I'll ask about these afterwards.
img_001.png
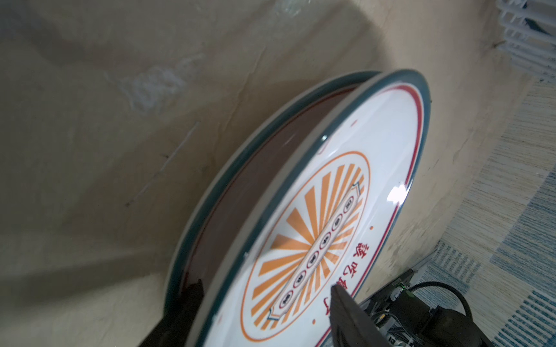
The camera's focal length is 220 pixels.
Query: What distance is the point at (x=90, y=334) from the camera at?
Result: 8.9 centimetres
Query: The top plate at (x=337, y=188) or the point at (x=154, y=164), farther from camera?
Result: the top plate at (x=337, y=188)
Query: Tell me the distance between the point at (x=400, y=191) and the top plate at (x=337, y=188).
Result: 9.0 centimetres
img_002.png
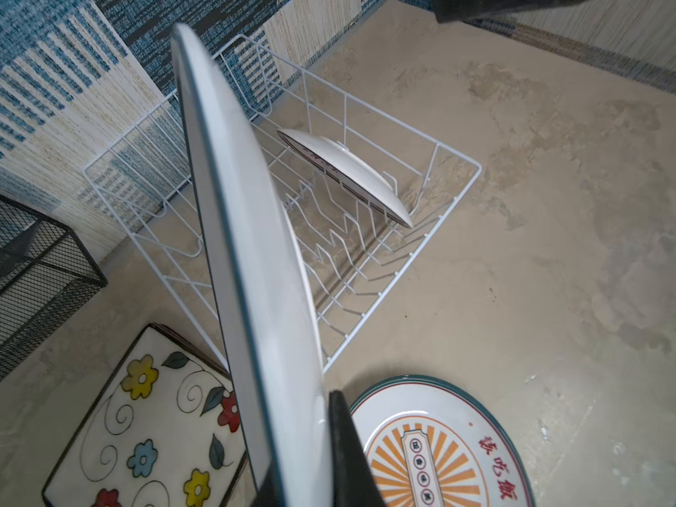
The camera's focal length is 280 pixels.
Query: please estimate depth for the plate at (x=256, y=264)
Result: 6.1 centimetres
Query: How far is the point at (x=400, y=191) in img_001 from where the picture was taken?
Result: 19.0 centimetres
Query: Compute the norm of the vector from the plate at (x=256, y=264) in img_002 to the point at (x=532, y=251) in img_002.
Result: 43.7 centimetres
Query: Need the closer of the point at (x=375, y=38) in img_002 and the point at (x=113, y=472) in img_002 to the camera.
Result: the point at (x=113, y=472) in img_002
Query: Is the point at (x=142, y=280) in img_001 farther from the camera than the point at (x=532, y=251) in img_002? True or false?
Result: false
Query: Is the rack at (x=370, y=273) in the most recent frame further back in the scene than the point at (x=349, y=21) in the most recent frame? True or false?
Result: false
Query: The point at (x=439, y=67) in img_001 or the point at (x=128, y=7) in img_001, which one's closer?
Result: the point at (x=128, y=7) in img_001
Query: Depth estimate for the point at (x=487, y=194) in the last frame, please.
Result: 43.4 centimetres
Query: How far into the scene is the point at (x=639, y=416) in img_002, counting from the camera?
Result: 32.3 centimetres
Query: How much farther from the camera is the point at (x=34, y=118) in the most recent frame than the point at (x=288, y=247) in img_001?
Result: 21.2 centimetres
